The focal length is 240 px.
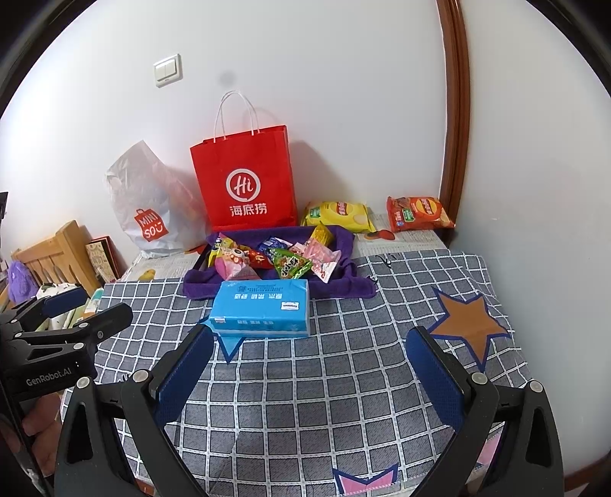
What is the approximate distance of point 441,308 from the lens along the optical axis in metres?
0.378

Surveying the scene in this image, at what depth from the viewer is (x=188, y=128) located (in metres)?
0.517

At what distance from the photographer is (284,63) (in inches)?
17.19

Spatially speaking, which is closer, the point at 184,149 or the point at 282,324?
the point at 282,324

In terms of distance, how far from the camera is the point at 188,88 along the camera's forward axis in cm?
44.6

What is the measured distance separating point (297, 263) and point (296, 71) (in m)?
0.480

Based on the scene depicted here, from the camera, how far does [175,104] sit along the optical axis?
0.467 metres

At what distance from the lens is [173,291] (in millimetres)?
455

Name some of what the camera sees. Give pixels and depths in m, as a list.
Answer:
- blue tissue pack [264,312]: 0.340 m
- white plastic bag [149,207]: 0.472 m
- orange chip bag [418,212]: 0.595 m
- red paper bag [244,180]: 0.508 m
- purple cloth [199,285]: 0.421 m
- yellow chip bag [338,214]: 0.598 m

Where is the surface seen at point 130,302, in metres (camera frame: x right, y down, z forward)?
(-0.424, 0.101, 0.431)

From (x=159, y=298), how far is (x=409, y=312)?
516 millimetres

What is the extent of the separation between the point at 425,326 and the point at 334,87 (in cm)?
58.2

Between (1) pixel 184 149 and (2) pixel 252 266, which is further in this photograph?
(1) pixel 184 149

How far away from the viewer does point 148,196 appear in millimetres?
454

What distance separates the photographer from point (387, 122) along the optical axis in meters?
0.536

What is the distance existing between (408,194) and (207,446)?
2.525 feet

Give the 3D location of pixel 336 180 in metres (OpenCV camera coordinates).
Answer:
(0.075, -0.225, 0.636)

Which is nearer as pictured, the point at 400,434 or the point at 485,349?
the point at 400,434
